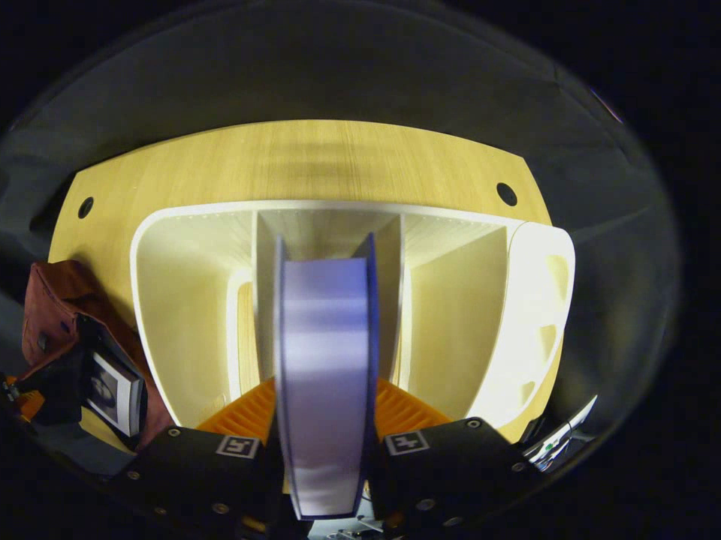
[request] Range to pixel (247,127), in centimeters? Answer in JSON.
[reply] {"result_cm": 33.3}
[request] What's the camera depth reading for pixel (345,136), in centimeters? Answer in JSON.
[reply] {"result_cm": 35.0}
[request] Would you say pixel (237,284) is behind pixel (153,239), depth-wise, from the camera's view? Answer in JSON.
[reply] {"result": true}
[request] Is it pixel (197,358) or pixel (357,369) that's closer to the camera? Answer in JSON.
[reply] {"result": "pixel (357,369)"}
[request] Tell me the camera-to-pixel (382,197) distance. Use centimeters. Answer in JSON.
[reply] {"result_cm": 33.6}
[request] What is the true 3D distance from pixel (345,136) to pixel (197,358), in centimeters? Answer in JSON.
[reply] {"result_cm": 41.1}
